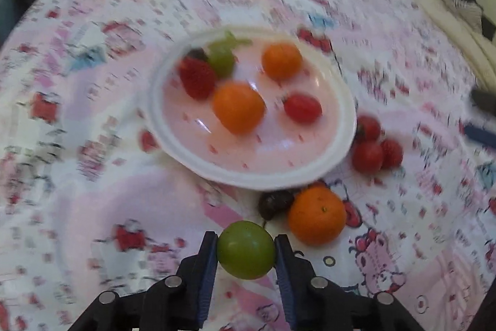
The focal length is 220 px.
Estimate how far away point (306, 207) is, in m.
0.147
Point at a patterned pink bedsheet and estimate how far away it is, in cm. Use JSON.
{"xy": [71, 204], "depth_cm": 13.4}
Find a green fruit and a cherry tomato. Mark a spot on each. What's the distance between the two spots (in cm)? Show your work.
Green fruit: at (246, 249), depth ≈ 10.7 cm
Cherry tomato: at (302, 108), depth ≈ 19.0 cm
Offset in the image plane ≈ 11.3 cm
Depth offset = 19.0 − 10.7 = 8.3 cm
Straight-line distance = √(offset in the image plane² + depth offset²) = √(11.3² + 8.3²) = 14.0 cm
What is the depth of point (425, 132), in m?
0.203
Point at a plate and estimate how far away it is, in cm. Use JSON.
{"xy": [282, 154], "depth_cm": 19.1}
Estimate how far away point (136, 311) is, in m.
0.065
